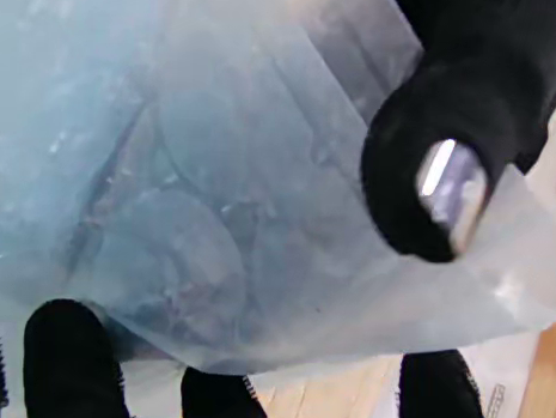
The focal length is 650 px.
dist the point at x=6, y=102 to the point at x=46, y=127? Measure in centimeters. Roughly 1.2 centimeters
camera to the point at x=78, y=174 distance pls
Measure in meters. Roughly 0.173 meters
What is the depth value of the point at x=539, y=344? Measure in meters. Roughly 0.612 meters
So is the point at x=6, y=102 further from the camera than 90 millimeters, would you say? Yes
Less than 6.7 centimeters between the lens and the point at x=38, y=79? No
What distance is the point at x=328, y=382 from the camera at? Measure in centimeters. Roughly 42.8 centimeters
